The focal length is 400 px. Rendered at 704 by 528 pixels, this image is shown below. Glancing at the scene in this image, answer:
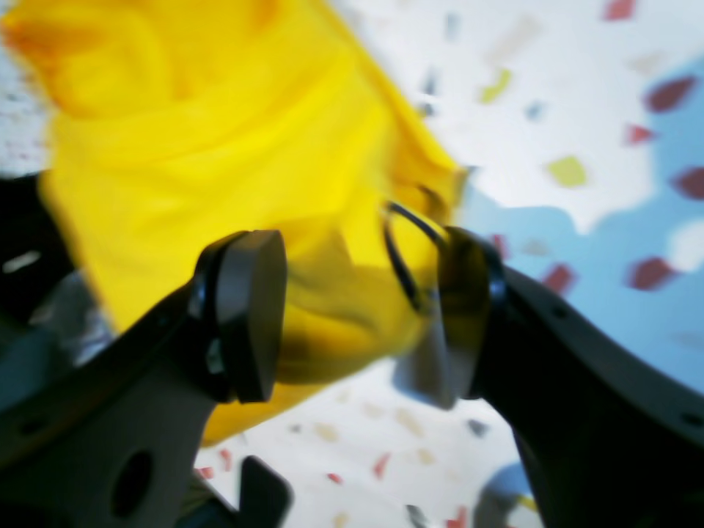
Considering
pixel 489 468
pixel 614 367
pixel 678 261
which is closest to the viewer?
pixel 614 367

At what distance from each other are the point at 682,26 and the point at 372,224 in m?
0.103

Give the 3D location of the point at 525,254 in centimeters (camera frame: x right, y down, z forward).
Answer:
(5.5, -0.3, 12.7)

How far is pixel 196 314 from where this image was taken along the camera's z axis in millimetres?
81

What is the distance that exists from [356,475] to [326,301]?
0.251ft

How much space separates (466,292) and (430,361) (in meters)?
0.063

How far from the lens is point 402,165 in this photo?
0.145m

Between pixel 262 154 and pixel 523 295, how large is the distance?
126mm

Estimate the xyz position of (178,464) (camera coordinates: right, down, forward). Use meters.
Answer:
(-0.034, 0.039, 0.079)

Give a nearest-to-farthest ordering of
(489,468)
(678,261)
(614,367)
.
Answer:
(614,367) → (678,261) → (489,468)

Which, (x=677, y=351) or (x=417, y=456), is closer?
(x=677, y=351)

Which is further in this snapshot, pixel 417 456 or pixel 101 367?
pixel 417 456

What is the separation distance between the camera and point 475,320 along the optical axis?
0.086m

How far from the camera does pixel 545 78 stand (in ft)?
0.396

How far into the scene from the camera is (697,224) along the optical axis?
10.5cm

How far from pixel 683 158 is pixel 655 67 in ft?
0.084

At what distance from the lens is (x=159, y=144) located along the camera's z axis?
0.625 ft

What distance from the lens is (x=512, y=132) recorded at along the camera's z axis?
0.414 feet

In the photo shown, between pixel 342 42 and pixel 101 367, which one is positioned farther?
pixel 342 42

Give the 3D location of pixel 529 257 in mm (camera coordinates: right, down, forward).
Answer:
(56, -2, 126)

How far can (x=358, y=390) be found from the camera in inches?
6.54

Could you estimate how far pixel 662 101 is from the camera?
4.20 inches

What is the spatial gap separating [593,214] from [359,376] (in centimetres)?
10.3
